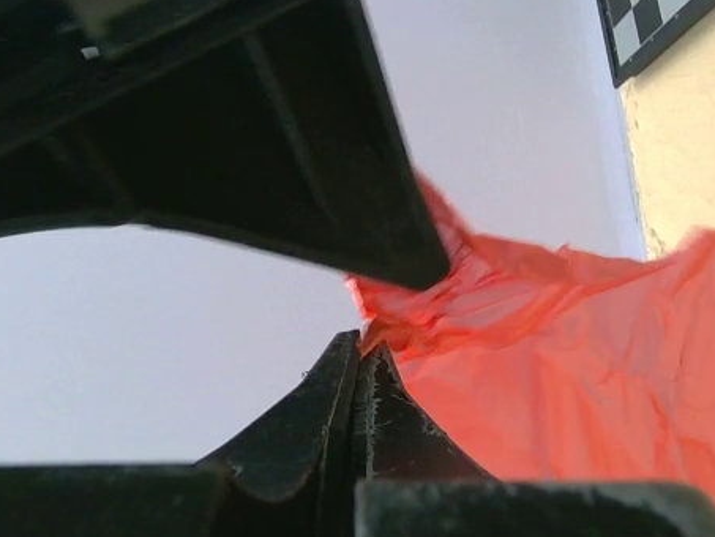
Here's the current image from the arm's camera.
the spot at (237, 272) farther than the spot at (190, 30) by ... 19 in
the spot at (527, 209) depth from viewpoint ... 24 in
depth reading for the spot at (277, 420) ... 4 in
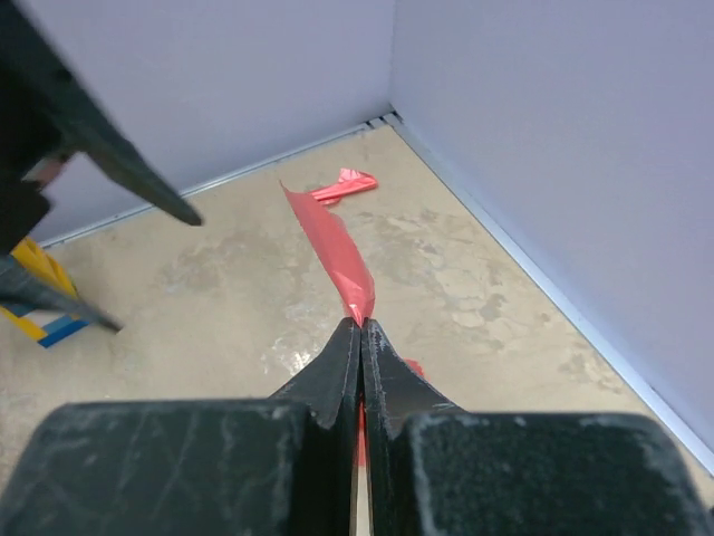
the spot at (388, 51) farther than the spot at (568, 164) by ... 9 in
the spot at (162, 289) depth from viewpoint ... 24 in
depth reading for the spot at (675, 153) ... 16 in
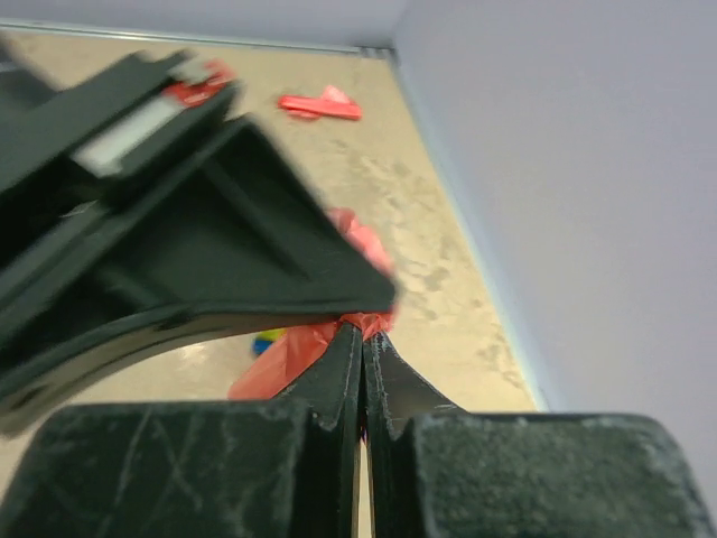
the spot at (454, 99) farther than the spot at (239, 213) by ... 22 in
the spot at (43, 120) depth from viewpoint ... 4 in
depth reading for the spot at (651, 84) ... 17 in
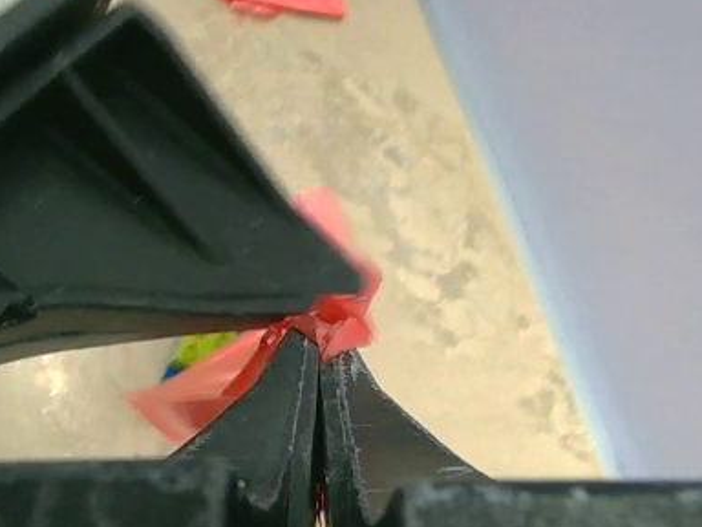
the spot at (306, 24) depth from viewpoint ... 26 in
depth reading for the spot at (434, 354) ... 23 in
